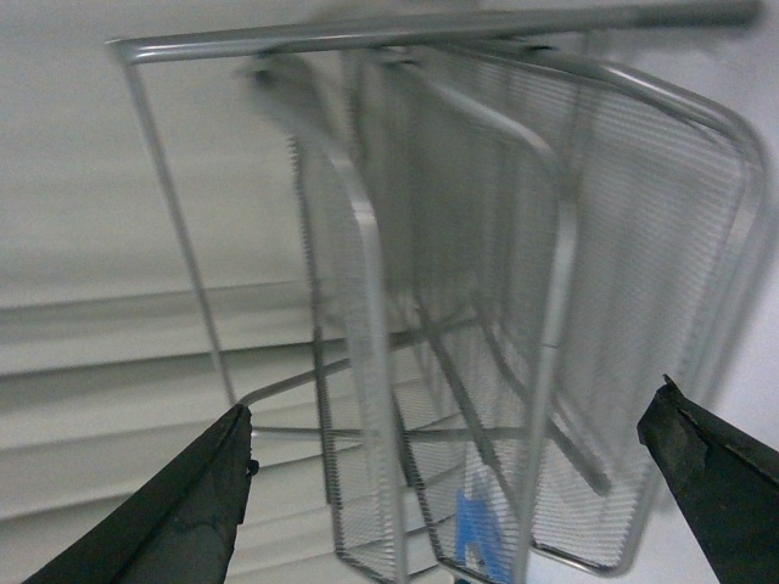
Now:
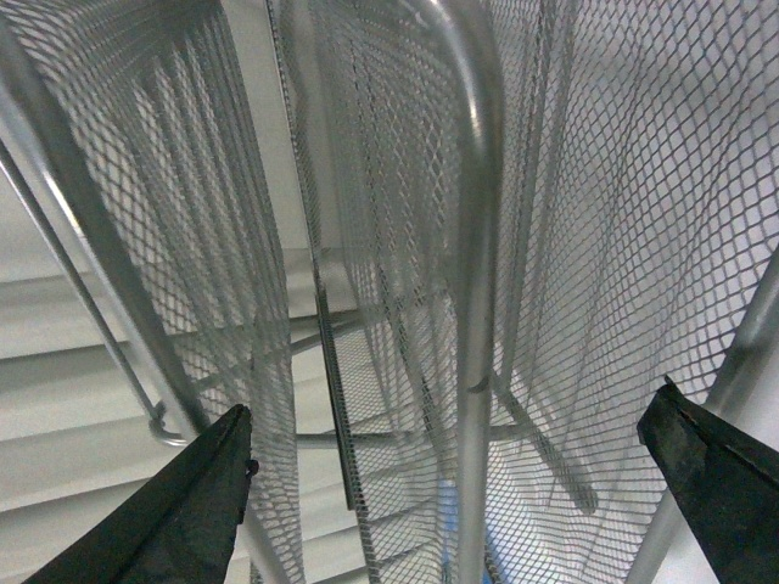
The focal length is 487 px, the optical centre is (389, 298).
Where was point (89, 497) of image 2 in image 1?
hidden
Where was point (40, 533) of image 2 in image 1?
hidden
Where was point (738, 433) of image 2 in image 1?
on the gripper
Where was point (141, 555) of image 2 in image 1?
on the gripper
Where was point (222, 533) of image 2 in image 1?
on the gripper
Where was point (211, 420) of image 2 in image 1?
on the gripper
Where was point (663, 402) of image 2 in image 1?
on the gripper
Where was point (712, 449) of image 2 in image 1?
on the gripper
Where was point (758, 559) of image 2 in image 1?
on the gripper
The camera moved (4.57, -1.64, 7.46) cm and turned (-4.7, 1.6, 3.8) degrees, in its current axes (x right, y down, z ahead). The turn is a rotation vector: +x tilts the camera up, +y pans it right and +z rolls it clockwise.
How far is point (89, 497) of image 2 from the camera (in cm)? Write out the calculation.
In image 1: hidden, so can't triangulate
Depth by eye ≈ 48.4 cm
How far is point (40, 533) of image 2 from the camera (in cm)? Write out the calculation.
In image 1: hidden, so can't triangulate
Depth by eye ≈ 48.8 cm
